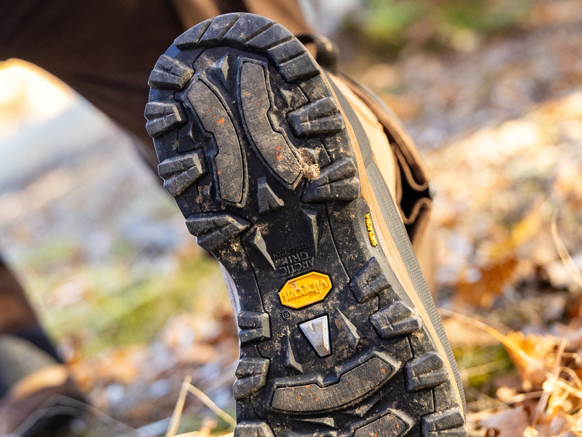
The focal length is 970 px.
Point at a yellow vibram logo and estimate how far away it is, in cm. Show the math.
Pixel: (305, 290)
Endpoints: (280, 298), (331, 281)
Size in pixels = sqrt((331 - 280)^2 + (298 - 281)^2) = 54 px
Physical size ≈ 2.8 cm
Depth = focal length * physical size / size in pixels = 970 * 2.8 / 54 = 50.3 cm
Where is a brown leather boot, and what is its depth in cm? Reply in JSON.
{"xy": [316, 302], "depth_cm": 48.9}
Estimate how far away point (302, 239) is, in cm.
49.5
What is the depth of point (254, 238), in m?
0.50
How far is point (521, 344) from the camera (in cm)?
62.1
